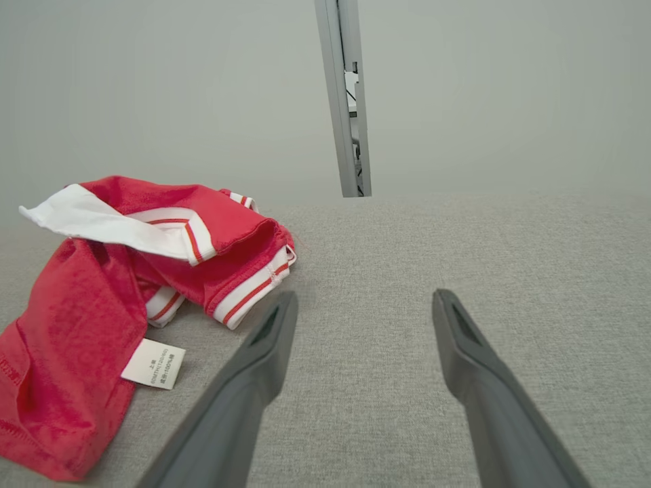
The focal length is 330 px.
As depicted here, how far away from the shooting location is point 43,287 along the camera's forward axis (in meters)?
0.211

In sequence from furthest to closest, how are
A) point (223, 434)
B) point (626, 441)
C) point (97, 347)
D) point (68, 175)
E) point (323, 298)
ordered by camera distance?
point (68, 175) > point (323, 298) > point (97, 347) > point (626, 441) > point (223, 434)

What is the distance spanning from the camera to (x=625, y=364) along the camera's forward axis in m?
0.172

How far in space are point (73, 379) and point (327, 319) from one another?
148 mm

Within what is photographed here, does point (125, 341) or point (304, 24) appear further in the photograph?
point (304, 24)

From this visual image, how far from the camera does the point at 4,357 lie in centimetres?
19.6

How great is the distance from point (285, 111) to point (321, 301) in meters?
0.541

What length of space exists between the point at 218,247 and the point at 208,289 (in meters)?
0.033

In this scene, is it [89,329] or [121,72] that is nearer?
[89,329]

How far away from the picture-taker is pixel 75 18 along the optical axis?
2.175 feet

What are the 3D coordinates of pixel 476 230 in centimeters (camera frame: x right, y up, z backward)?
(15.1, 1.4, -32.3)

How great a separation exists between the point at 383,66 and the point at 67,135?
0.681 metres

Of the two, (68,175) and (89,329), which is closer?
(89,329)

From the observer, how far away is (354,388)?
0.186 metres

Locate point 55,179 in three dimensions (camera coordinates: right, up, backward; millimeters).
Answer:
(-621, 148, -831)

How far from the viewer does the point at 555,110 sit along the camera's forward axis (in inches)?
23.91

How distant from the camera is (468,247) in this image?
0.973ft

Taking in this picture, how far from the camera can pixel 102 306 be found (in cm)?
21.4

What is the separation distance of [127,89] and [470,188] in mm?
727

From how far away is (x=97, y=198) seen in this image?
25.6cm

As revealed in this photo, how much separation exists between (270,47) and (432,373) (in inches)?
25.66

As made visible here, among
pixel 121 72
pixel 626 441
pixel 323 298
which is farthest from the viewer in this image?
pixel 121 72

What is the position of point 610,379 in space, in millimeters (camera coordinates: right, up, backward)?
(162, -76, -166)
